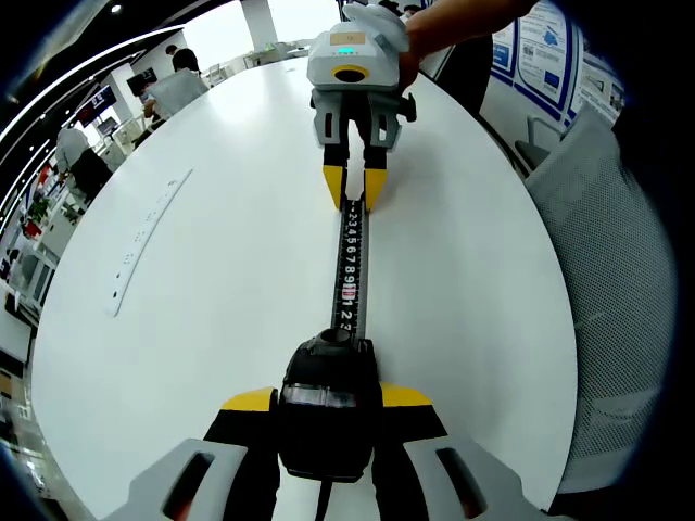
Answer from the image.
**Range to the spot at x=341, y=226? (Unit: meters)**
0.229

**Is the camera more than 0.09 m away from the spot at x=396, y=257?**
Yes

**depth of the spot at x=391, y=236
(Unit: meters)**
0.218

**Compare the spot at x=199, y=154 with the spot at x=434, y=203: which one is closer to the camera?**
spot at x=434, y=203

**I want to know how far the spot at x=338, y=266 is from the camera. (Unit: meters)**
0.207

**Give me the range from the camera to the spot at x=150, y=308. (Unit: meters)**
0.211

